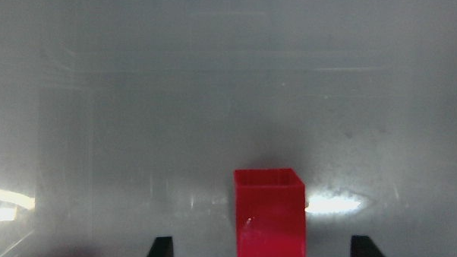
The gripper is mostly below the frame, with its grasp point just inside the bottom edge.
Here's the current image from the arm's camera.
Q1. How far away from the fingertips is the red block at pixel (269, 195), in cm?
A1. 2.5 centimeters

